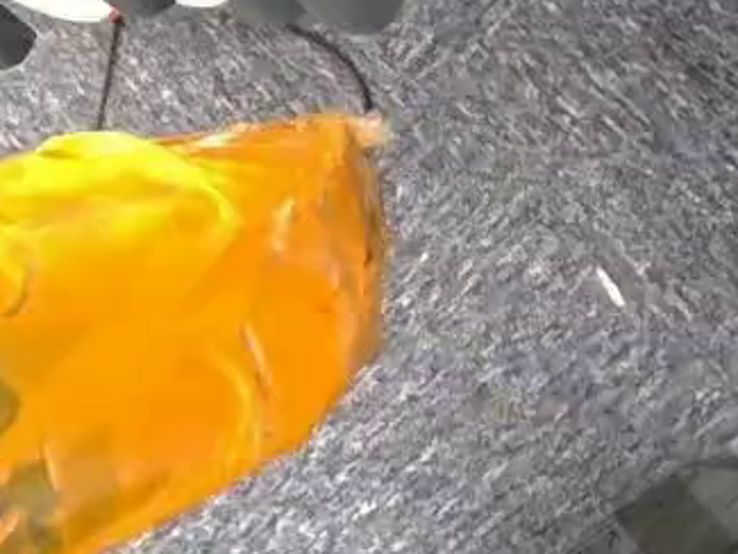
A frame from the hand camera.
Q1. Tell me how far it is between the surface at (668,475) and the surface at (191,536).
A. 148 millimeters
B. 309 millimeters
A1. B. 309 millimeters

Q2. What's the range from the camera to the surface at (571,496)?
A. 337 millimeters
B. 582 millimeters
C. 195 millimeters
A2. B. 582 millimeters

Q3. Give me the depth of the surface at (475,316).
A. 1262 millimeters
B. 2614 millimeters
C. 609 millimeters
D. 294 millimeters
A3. C. 609 millimeters

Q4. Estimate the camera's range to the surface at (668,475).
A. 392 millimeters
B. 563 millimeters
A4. B. 563 millimeters

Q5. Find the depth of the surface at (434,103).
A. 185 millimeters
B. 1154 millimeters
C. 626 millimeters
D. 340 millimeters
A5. C. 626 millimeters

